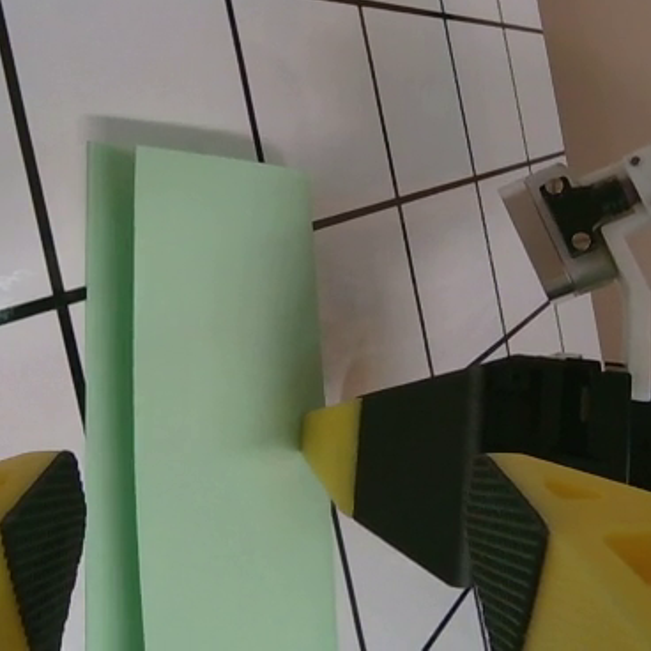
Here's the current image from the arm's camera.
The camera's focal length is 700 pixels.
Is the strip at pixel (218, 368) leftward or rightward of the gripper?
[1] right
[2] left
=> [2]
How far ahead, along the approach direction, is the strip at pixel (218, 368) from the gripper fingers?
[1] 0.03 m
[2] 0.06 m
[3] 0.12 m
=> [3]
